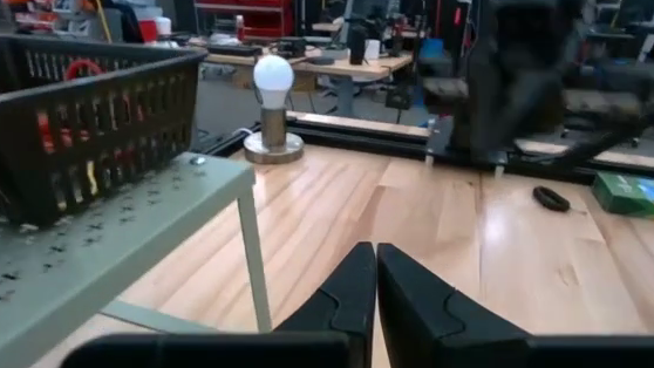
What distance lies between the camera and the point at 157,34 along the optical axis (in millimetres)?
2359

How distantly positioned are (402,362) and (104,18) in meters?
2.626

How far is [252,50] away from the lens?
2105 millimetres

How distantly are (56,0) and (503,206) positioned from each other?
292.3cm

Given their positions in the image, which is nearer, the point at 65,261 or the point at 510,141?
the point at 65,261

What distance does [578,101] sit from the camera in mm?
282

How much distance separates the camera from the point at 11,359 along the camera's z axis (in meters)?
0.101

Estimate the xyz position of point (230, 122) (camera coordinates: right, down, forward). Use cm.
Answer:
(-73.9, -47.0, 296.0)

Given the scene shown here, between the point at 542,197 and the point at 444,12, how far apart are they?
147.28 inches

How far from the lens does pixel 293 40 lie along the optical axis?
2.101m

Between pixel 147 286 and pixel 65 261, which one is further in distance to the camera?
pixel 147 286

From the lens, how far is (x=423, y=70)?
35.4 cm

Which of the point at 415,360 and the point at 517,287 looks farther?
the point at 517,287

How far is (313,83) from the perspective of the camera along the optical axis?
11.703 feet

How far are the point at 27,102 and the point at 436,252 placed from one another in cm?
35.7

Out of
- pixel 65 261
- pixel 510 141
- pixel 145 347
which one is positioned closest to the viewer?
pixel 145 347

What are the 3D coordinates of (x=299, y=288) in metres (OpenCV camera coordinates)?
(-0.025, 0.095, 0.342)

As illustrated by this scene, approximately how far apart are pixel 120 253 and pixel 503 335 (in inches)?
5.05

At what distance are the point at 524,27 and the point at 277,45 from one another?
1.981 m

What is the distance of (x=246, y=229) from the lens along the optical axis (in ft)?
0.716

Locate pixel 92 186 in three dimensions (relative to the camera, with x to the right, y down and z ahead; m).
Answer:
(-0.098, 0.001, 0.162)

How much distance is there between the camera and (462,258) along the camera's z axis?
1.261ft

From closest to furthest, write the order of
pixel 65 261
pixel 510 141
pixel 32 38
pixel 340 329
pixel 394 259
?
1. pixel 340 329
2. pixel 394 259
3. pixel 65 261
4. pixel 32 38
5. pixel 510 141
